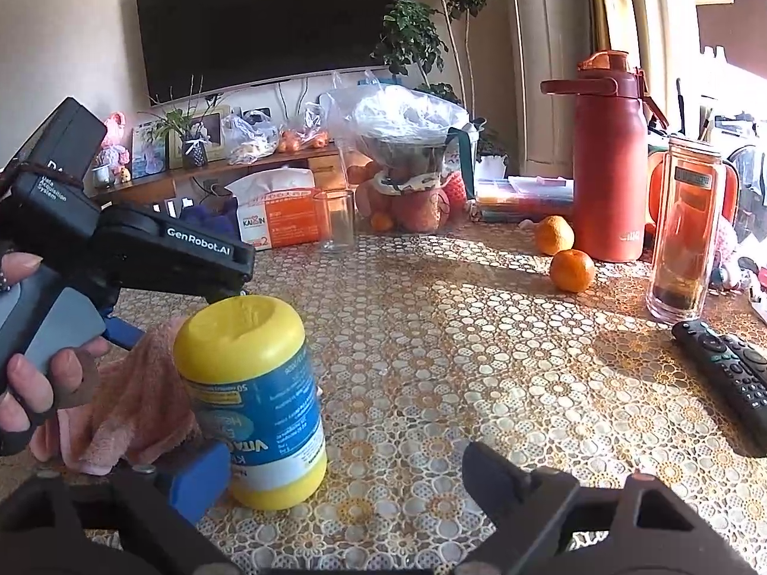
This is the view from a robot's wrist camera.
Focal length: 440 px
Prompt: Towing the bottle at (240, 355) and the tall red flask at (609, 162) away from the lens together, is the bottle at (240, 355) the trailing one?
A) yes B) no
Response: A)

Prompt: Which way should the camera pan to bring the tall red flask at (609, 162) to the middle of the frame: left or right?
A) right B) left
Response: A)

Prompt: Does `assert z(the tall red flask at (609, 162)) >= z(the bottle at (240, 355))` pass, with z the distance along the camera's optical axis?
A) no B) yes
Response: B)

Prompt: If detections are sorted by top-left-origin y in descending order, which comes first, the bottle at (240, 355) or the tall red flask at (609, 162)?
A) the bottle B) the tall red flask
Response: A)

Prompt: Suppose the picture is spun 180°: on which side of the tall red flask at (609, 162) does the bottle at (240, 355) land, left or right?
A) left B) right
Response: B)

